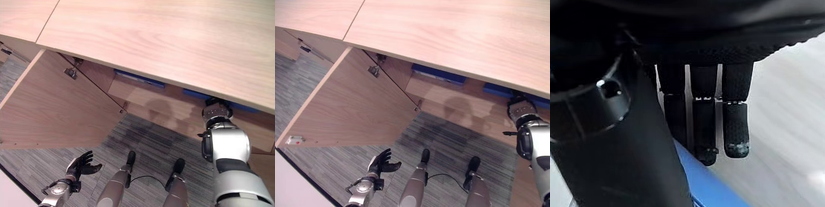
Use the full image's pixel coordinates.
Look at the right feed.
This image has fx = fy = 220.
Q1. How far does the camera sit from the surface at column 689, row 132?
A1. ~14.6 centimetres

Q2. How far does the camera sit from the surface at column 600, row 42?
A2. ~5.3 centimetres

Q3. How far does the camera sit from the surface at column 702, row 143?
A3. ~14.0 centimetres

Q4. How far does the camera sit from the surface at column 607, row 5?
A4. ~4.6 centimetres

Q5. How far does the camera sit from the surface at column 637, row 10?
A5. ~4.7 centimetres

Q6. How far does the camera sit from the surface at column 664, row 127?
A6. ~6.3 centimetres

